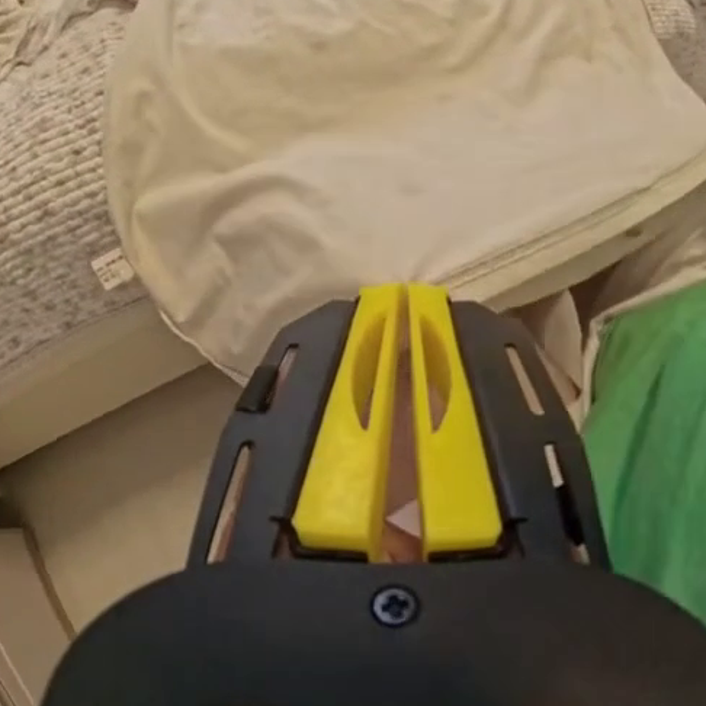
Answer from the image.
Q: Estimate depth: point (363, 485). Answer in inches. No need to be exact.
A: 3 in
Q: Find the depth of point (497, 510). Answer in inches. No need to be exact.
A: 3 in
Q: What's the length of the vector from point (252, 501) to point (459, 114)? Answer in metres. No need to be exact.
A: 0.34 m
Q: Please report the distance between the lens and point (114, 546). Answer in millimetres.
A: 729 mm
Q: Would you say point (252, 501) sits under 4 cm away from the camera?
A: no
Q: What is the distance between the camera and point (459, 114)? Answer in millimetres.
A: 302 mm
